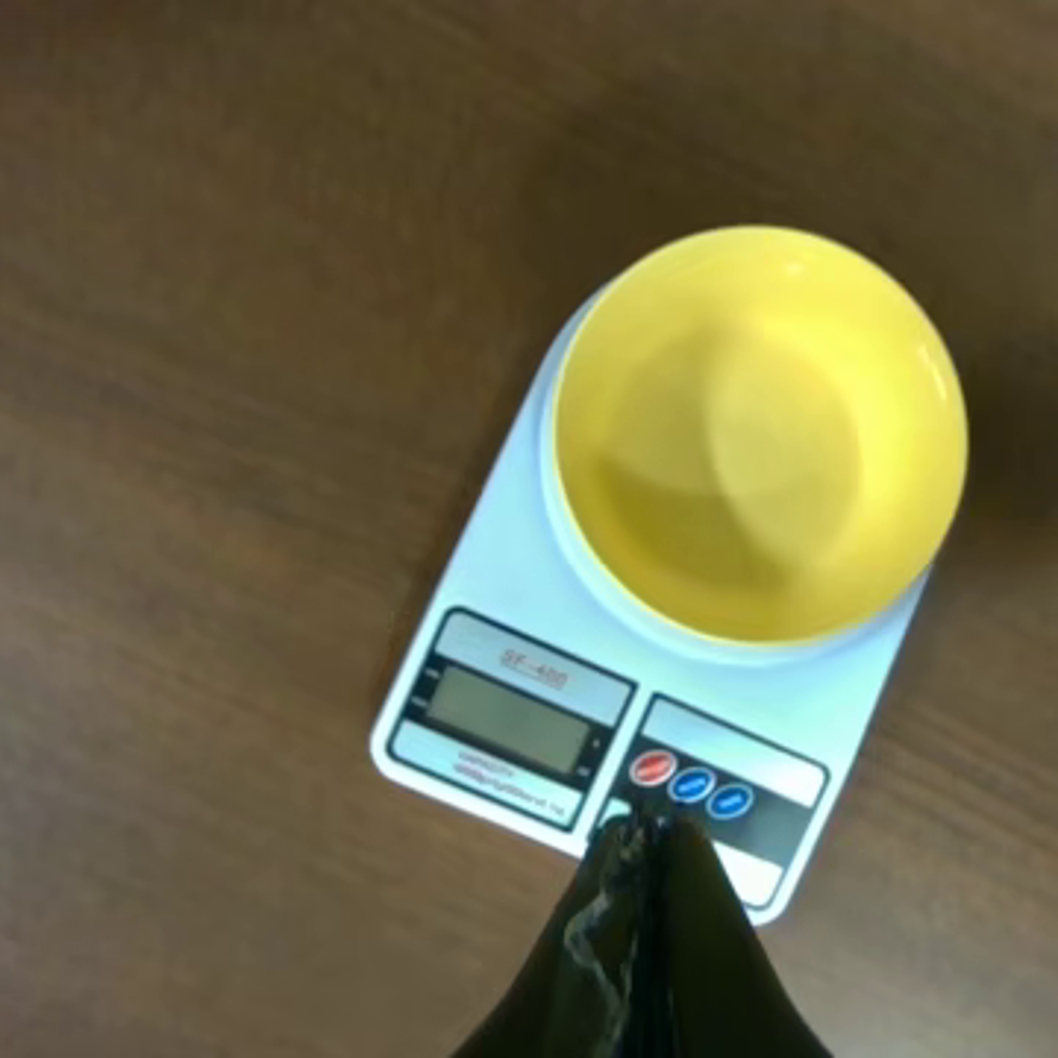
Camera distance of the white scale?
~31.6 centimeters

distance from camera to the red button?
~32.3 centimeters

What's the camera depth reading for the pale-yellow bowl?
~31.2 centimeters

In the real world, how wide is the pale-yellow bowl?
~12.0 centimeters

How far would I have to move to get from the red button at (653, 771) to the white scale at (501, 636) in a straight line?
~6.9 centimeters

